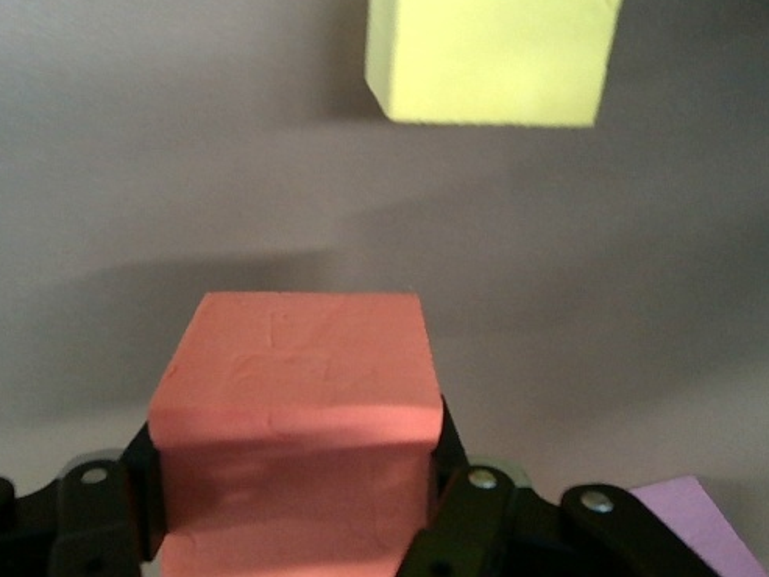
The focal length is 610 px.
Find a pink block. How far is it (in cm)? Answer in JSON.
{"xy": [295, 415], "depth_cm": 12.1}
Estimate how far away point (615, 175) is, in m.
0.240
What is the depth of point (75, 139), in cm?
21.8
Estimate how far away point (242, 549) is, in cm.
13.0
